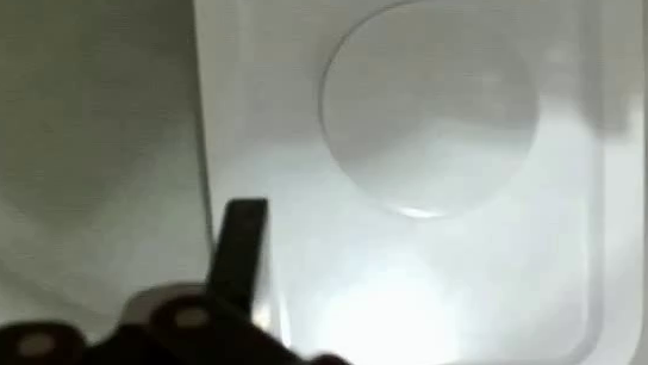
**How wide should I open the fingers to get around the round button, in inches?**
2.4

